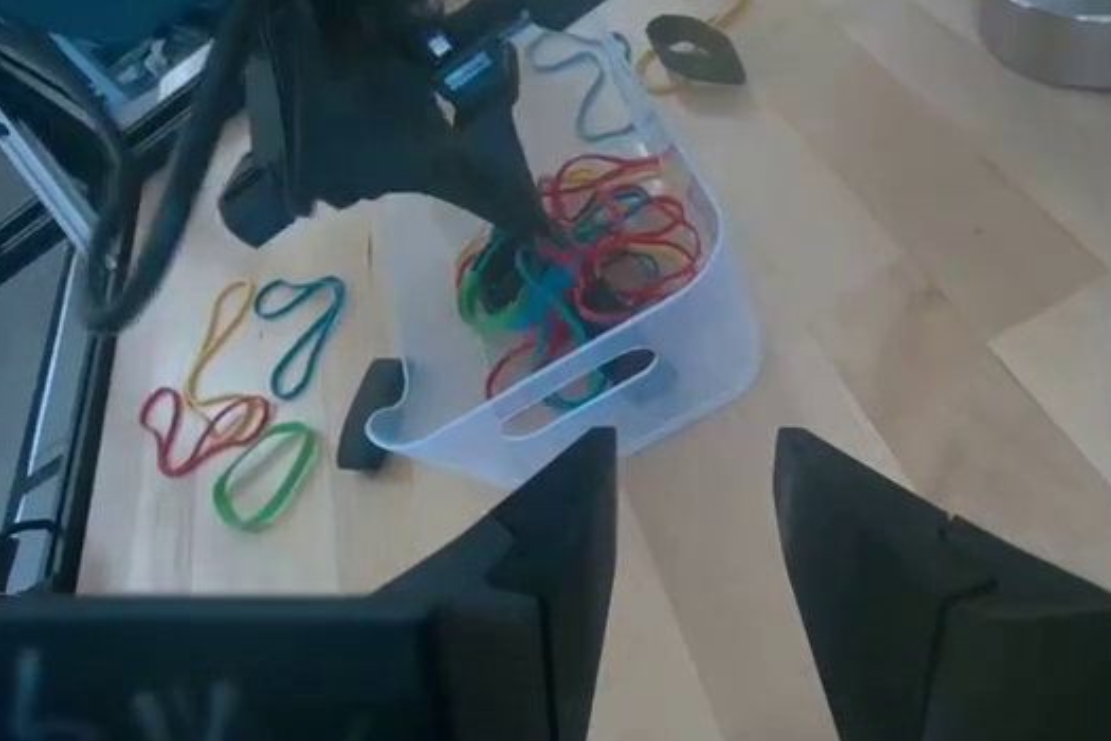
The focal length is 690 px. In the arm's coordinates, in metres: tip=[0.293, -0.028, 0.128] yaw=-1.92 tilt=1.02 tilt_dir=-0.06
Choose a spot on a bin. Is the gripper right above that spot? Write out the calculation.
Bin: at (663, 375)
Going straight down, the gripper lands at: (844, 647)
Offset right in the image: about -0.040 m
Offset up in the image: about 0.084 m
Image right, in the arm's axes = (cos(yaw), sin(yaw)) = (cos(-1.92), sin(-1.92)) = (-0.342, -0.940)
Image up, in the arm's axes = (-sin(yaw), cos(yaw)) = (0.940, -0.342)
Move = offset right * image right + offset up * image up = -0.040 * (-0.342, -0.940) + 0.084 * (0.940, -0.342) = (0.093, 0.009) m
Target = tip + move = (0.293, -0.028) + (0.093, 0.009) = (0.386, -0.019) m
Distance to move = sqrt(0.093^2 + 0.009^2) = 0.093 m
Lined up (within 0.02 m)? 0.093 >= 0.02, so no
